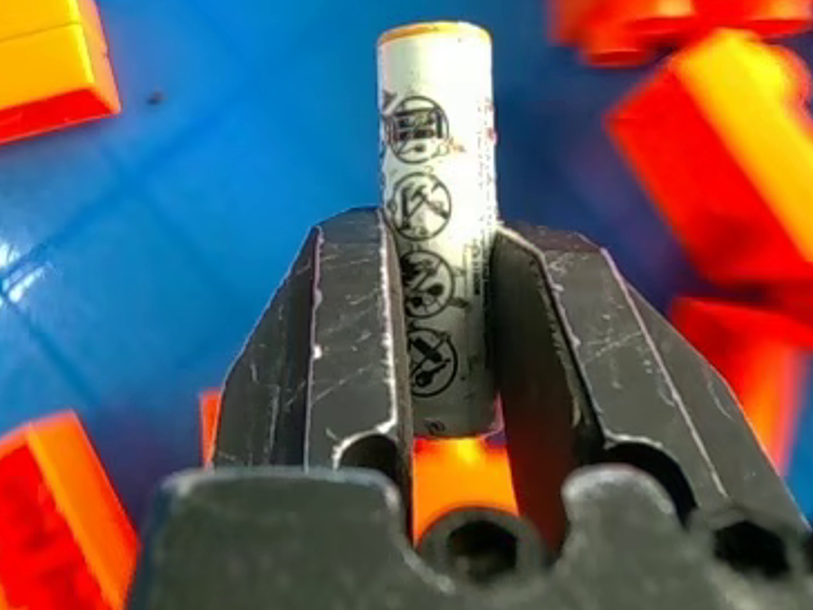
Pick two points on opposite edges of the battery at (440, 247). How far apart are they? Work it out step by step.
Physical size ≈ 4.8 cm
Endpoints: (433, 23), (446, 436)
Size in pixels = sqrt((446 - 433)^2 + (436 - 23)^2) = 413 px
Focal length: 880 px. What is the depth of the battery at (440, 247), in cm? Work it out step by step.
Distance = focal length * physical size / size in pixels = 880 * 4.8 / 413 = 10.2 cm
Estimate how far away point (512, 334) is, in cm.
9.5
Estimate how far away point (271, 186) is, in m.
0.14
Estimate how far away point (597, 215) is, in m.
0.14
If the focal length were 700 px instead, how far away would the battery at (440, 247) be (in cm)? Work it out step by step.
Distance = focal length * physical size / size in pixels = 700 * 4.8 / 413 = 8.1 cm
